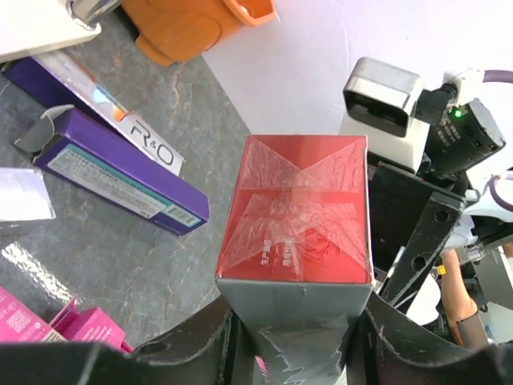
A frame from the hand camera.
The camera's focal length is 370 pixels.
Query: What is the length of the purple carton at (73, 148) at its widest or tallest, whichever is longer (mm)?
Result: 199 millimetres
Query: Could you tell me the width of the purple carton at (73, 148) (mm)?
Result: 63 millimetres
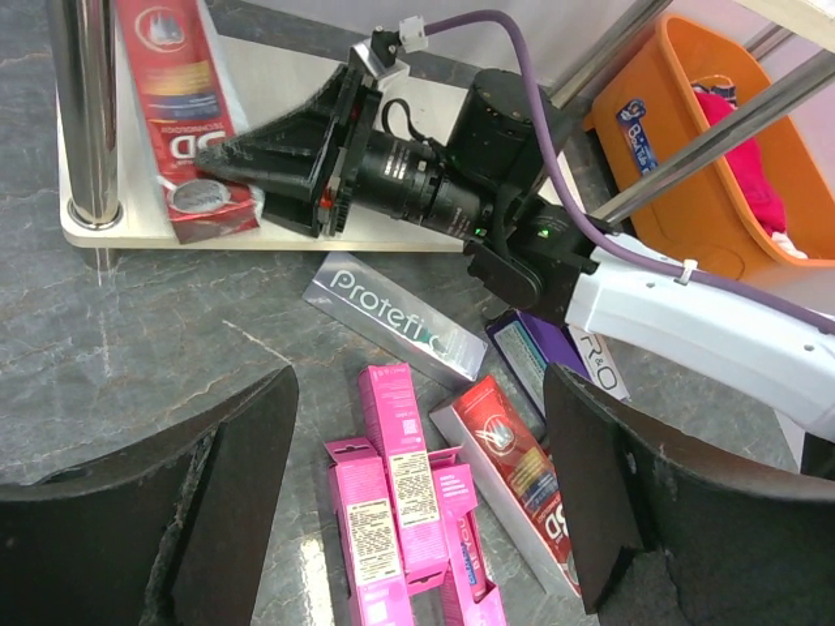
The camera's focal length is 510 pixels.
Query: What is the length of the silver Protefix carton at (355, 294) at its widest or tallest, whichever is longer (mm)?
Result: 166 millimetres
Query: Could you tell me the width of the silver Protefix carton at (355, 294) (mm)?
Result: 52 millimetres
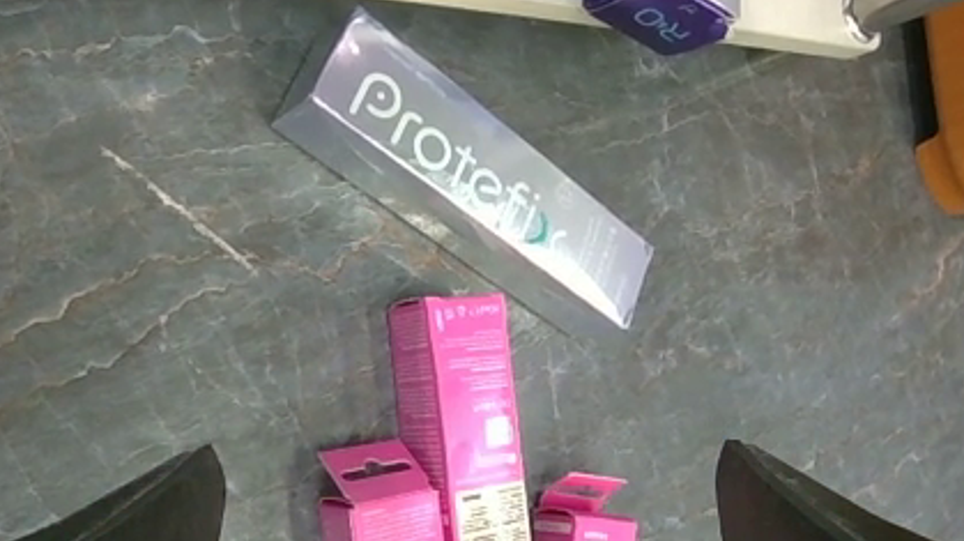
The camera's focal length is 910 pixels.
Query: What is the length of the silver carton at (369, 109) at its widest or tallest, whichever is longer (mm)?
Result: 170 millimetres
Query: Could you tell me the width of the silver carton at (369, 109) (mm)?
Result: 54 millimetres
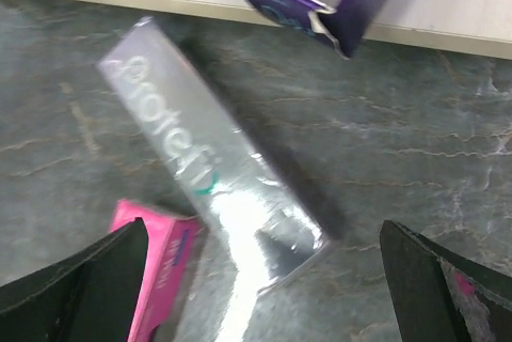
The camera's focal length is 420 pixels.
Query: Could you tell me the width of the silver-grey toothpaste carton at (241, 196) (mm)?
Result: 44 millimetres
